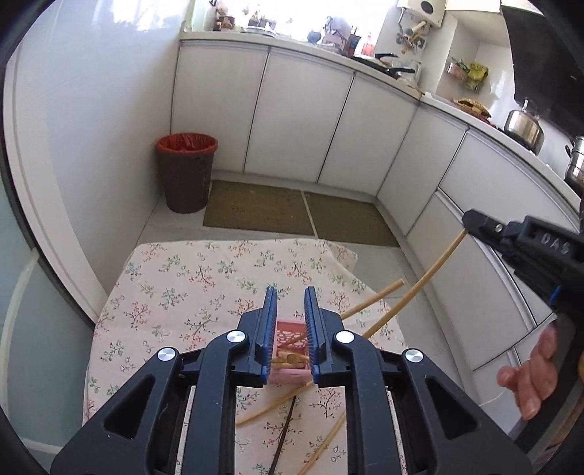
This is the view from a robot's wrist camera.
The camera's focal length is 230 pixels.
- How far off is the floral tablecloth seen at (x=183, y=292) from pixel (x=387, y=183) in centimeters?
- 120.3 cm
- Need depth of the red liner seen at (x=187, y=144) from the camera. In centimeters, please.
- 86.4 cm
- Distance of the floral tablecloth seen at (x=183, y=292) from the lens in centimeters?
- 37.4 cm
- What distance is pixel (x=223, y=276) from the camera at in centimeters?
- 42.3 cm
- Please tell me the depth of the pink perforated utensil holder seen at (x=288, y=365) as seen from the camera. In centimeters, please.
- 24.6 cm
- So how far away from us is pixel (x=360, y=143) in this picture in centimeters?
- 105.5 cm
